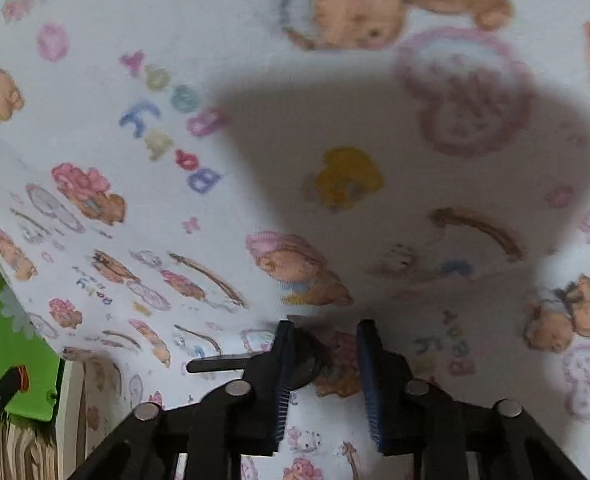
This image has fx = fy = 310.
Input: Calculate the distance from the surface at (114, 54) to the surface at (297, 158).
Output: 4.7 centimeters
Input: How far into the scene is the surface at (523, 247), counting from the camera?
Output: 7.6 centimeters
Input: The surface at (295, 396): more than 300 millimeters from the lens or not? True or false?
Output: false
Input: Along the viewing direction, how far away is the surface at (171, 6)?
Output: 3.9 centimeters
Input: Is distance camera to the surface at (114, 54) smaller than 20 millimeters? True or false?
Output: false
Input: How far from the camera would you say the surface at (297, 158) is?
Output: 6.6 centimeters
